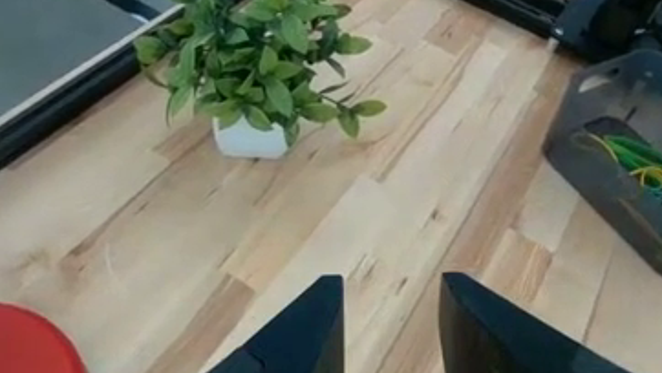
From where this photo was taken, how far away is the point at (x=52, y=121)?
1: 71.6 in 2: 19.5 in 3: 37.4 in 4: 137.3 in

2

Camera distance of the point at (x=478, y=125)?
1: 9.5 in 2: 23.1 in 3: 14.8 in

2

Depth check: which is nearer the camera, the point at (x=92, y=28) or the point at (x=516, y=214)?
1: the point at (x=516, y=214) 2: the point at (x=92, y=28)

1

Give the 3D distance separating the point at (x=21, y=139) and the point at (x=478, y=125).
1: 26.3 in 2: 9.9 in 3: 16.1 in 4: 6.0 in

3

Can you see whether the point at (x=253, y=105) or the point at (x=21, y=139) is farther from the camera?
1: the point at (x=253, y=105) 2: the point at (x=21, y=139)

2

